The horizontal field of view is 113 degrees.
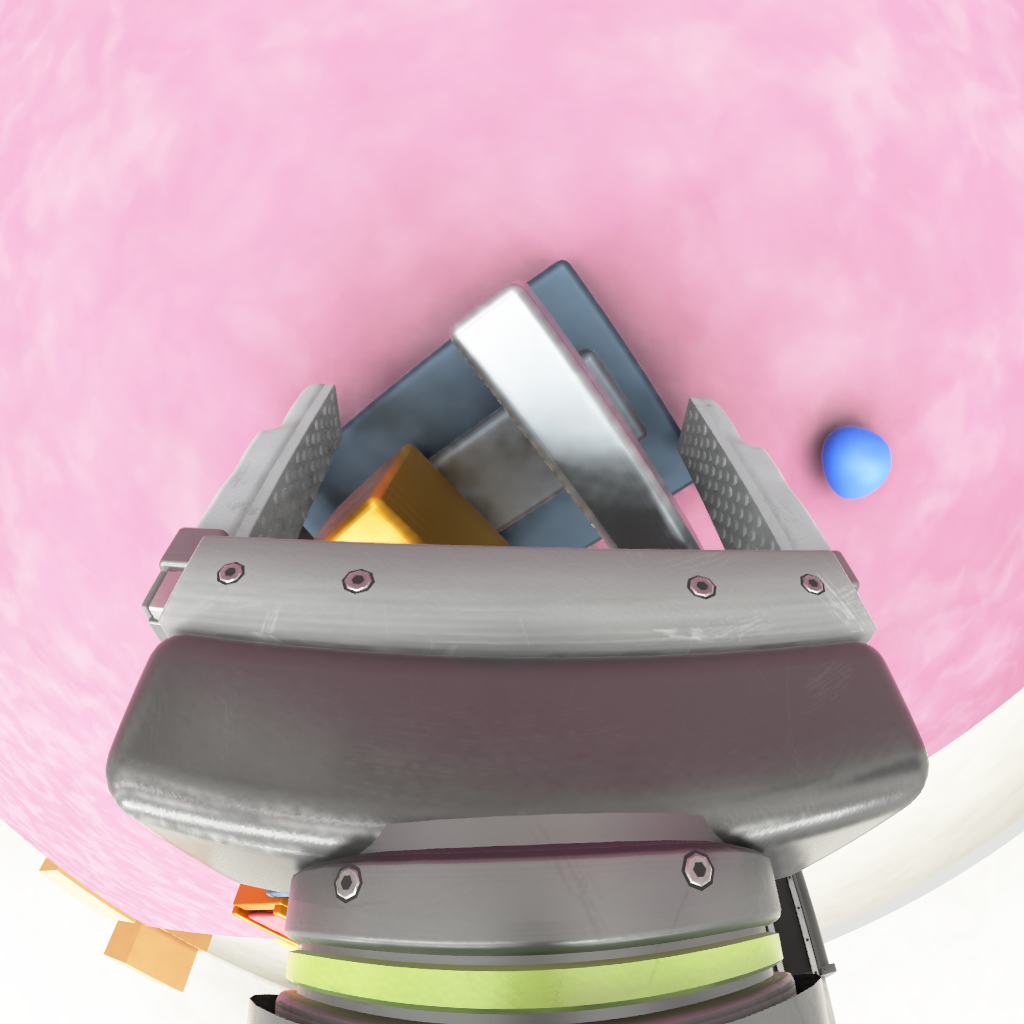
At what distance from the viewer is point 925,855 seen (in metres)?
2.191

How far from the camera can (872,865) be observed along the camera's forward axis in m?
2.138

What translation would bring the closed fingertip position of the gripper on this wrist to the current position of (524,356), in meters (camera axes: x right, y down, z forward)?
(0.002, 0.001, -0.063)

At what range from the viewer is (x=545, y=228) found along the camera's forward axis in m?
0.161

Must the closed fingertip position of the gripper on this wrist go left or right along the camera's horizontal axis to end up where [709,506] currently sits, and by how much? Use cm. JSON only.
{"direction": "right", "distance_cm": 5.6}

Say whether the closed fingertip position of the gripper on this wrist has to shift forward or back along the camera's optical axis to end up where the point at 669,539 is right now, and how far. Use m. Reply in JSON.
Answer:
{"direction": "back", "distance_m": 0.047}

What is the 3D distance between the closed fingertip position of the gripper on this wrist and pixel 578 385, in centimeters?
6.3

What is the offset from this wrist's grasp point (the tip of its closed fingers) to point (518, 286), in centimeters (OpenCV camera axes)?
(0.1, -1.2, -6.8)

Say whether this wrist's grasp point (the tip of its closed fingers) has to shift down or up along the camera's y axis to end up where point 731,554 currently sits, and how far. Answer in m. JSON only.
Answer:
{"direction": "down", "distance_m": 0.038}

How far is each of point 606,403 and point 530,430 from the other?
0.017 meters

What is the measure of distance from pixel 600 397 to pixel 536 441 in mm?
16

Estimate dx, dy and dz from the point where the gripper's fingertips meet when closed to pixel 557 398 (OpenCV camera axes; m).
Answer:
(0.009, 0.008, -0.060)

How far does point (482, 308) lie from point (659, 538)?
6.3cm

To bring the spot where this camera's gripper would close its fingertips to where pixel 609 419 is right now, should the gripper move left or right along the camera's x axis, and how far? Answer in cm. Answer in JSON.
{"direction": "right", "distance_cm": 1.9}

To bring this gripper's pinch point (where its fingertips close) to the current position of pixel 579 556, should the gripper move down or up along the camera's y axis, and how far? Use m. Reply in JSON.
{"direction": "down", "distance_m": 0.037}

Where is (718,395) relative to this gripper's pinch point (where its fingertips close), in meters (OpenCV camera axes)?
(0.078, -0.014, 0.024)

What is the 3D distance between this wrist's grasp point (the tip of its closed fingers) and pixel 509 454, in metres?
0.014

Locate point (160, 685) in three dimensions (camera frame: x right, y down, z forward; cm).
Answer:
(-4.5, 2.2, 5.4)

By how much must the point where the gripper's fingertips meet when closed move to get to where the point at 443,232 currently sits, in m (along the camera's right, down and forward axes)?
(-0.024, -0.067, 0.002)

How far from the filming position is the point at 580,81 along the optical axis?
136 mm
